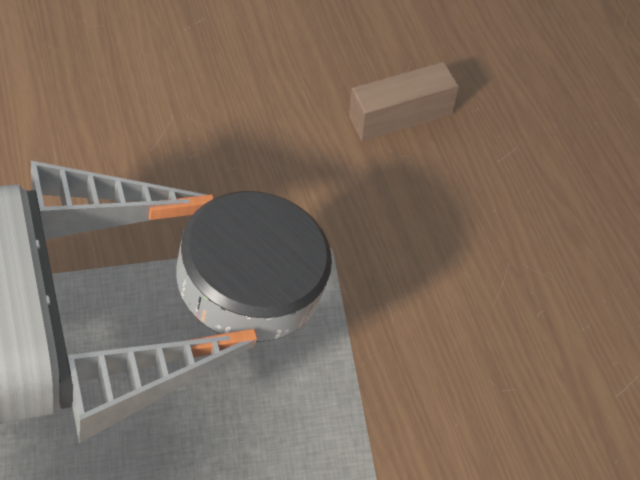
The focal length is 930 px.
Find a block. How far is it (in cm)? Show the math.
Location: (402, 101)
Edges: (349, 116), (457, 85)
Apparent size = √((457 − 349)² + (116 − 85)²) = 112 px
Real size ≈ 8.4 cm
Depth = focal length × real size / apparent size = 930 × 8.4 / 112 = 69.8 cm
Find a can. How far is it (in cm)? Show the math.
Location: (253, 264)
Edges: (180, 249), (327, 281)
Apparent size = √((327 − 180)² + (281 − 249)²) = 150 px
Real size ≈ 8.3 cm
Depth = focal length × real size / apparent size = 930 × 8.3 / 150 = 51.5 cm
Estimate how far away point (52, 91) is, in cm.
72.4
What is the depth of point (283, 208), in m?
0.534
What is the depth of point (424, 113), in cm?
70.6
